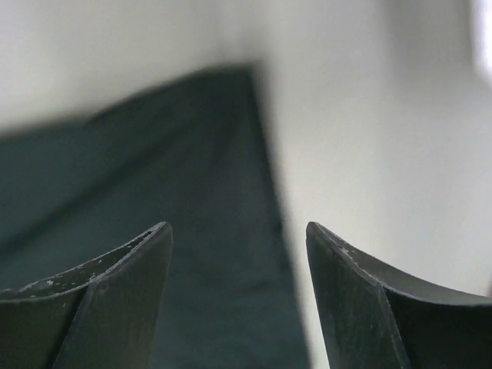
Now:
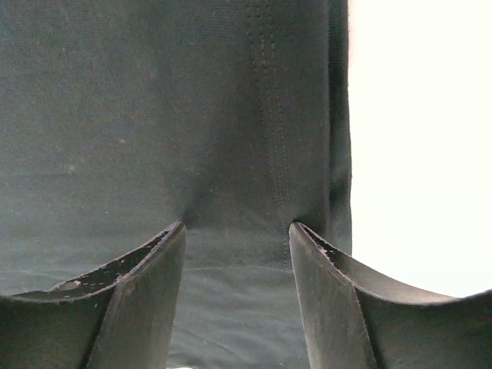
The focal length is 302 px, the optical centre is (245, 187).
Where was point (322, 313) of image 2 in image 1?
on the gripper
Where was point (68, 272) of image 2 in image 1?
hidden
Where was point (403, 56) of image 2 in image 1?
[301, 160]
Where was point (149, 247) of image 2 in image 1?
on the gripper
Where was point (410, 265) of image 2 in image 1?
hidden
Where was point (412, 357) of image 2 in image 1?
on the gripper
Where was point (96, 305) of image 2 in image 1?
on the gripper
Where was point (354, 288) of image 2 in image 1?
on the gripper
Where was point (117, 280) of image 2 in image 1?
on the gripper
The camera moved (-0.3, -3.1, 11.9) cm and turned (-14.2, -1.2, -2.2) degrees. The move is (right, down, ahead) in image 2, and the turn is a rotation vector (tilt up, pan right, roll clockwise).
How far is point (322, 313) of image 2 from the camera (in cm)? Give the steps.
Same point in image 1: it moves with the camera, so can't triangulate
Depth by eye ≈ 9.5 cm
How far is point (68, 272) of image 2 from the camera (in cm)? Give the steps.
Same point in image 1: hidden, so can't triangulate
Depth by eye ≈ 19.6 cm
